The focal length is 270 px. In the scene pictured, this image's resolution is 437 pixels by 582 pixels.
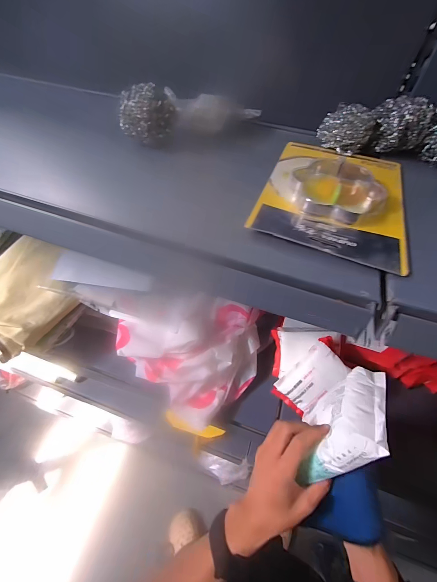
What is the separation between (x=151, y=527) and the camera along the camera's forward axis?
1307 millimetres

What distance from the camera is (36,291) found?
550mm

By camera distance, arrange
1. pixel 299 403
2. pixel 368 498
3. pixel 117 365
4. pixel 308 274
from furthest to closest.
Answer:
pixel 117 365, pixel 299 403, pixel 368 498, pixel 308 274

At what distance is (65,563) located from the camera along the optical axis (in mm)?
1222

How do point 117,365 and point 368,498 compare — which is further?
point 117,365

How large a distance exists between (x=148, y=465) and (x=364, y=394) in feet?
4.734

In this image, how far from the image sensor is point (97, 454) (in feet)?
4.560

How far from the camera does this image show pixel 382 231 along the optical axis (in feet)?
0.841

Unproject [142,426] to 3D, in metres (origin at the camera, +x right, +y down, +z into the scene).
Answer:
(-0.341, 0.612, 1.226)

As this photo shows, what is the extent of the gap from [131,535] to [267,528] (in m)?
1.417

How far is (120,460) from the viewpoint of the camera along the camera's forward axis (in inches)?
54.99

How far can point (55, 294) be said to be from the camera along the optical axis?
0.546m

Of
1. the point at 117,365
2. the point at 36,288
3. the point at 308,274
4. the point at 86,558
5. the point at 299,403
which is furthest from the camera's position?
the point at 86,558

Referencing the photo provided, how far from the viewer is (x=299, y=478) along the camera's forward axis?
1.111 feet

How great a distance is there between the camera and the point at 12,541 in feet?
4.022

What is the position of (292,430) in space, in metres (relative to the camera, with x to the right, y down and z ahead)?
(0.092, 0.174, 0.339)

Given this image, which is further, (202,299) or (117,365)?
(117,365)

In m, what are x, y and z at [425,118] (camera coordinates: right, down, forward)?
(0.240, -0.200, 0.315)

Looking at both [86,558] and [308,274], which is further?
[86,558]

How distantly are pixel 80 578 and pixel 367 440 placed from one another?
1651 mm

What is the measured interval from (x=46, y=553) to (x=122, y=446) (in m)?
0.499

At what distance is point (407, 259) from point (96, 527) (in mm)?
1741

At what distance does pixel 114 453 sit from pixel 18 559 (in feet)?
1.738
